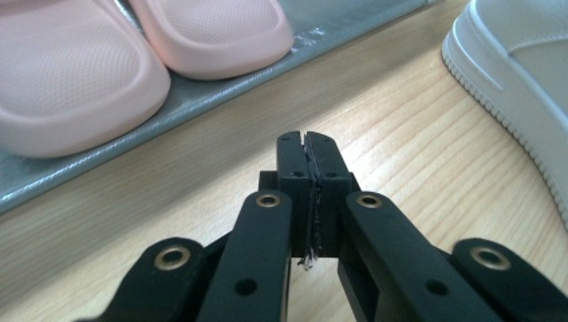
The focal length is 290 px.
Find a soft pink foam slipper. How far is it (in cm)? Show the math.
Pixel: (217, 38)
Endpoints: (149, 39), (292, 39)
Span in pixels = 292 - 149 = 143 px
Real span ≈ 8.8 cm
Distance from the camera = focal length · real span / span in pixels = 290 · 8.8 / 143 = 17.8 cm
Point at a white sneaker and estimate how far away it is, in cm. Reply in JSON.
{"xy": [505, 43], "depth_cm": 17.4}
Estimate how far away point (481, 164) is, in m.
0.172
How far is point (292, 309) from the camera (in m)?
0.121
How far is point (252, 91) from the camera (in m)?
0.190
